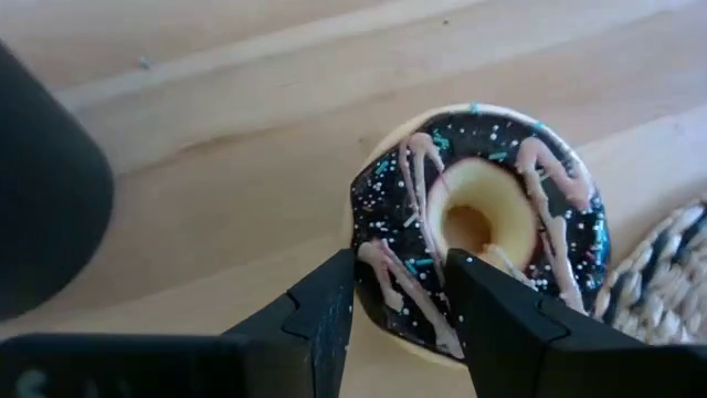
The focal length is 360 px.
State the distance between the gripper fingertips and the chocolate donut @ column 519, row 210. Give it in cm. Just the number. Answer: 4.3
